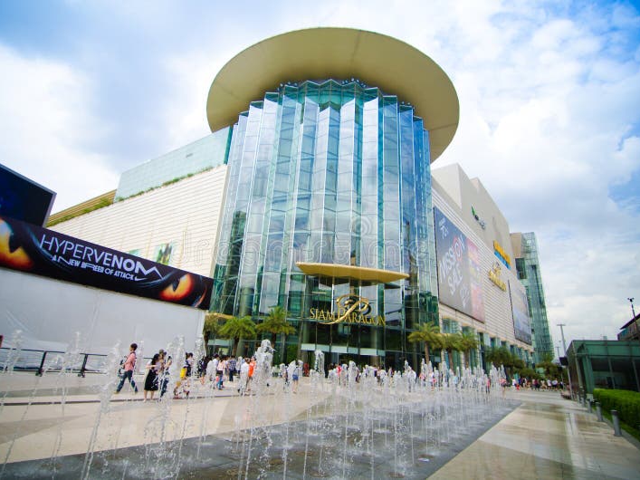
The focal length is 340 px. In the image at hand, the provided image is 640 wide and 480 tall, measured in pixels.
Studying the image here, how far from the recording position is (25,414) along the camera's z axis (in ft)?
22.5

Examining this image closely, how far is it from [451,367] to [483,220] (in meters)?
32.7

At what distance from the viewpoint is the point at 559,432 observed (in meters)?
10.1

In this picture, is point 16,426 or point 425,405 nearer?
point 16,426

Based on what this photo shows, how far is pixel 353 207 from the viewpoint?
96.4 ft

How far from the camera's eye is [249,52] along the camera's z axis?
108 feet

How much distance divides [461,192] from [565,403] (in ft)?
118

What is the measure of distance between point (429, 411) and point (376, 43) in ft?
100

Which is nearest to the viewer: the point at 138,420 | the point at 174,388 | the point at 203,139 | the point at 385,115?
the point at 138,420

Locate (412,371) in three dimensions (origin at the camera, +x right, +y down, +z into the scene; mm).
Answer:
(7176, 10286, 26993)

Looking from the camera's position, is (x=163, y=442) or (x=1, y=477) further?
(x=163, y=442)

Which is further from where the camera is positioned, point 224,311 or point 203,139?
point 203,139

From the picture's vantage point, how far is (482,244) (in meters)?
58.5

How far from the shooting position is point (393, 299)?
96.4ft

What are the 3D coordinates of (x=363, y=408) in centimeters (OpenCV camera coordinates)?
(163, 638, 1298)

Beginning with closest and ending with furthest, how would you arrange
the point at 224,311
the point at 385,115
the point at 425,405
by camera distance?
the point at 425,405, the point at 224,311, the point at 385,115

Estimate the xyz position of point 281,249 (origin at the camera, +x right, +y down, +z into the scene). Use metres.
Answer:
(-3.34, 0.80, 28.77)

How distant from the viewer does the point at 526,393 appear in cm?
3476

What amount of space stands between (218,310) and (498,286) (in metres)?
54.0

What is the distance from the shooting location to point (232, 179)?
34585mm

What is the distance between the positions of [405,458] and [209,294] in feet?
51.2

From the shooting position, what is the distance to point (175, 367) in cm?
1327

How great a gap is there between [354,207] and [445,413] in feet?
62.2
